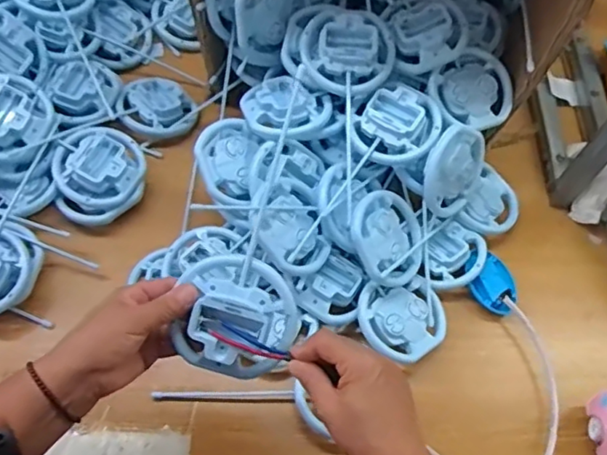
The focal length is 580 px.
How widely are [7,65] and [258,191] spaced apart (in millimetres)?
371

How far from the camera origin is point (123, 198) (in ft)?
2.293

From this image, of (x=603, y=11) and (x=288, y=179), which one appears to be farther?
(x=603, y=11)

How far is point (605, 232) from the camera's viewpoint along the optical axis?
2.374 ft

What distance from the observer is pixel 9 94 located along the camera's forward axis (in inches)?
26.90

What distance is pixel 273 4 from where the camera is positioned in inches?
26.91

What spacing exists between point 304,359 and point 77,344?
0.570 feet

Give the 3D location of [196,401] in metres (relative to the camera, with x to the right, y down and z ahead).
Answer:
(-0.114, 0.187, 0.603)

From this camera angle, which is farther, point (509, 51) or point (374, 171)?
point (509, 51)

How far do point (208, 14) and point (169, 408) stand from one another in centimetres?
44.8

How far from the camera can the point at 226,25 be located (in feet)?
2.353

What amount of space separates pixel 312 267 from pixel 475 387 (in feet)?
0.725

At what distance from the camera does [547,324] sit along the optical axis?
68.9cm

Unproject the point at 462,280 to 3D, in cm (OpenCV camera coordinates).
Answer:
(18.1, 6.2, 66.1)

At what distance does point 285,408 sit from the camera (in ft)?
1.982

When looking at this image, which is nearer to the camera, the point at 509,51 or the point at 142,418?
the point at 142,418

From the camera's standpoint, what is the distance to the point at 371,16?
679 mm

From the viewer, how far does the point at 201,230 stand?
654 mm

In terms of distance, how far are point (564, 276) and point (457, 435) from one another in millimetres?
252

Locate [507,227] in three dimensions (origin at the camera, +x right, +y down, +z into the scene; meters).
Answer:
(0.246, 0.003, 0.706)

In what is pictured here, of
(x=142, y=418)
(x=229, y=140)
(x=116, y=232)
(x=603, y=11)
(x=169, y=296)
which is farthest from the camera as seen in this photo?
(x=603, y=11)

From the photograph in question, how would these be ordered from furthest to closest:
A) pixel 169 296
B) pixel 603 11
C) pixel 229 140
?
pixel 603 11, pixel 229 140, pixel 169 296

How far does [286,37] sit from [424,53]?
0.519 feet
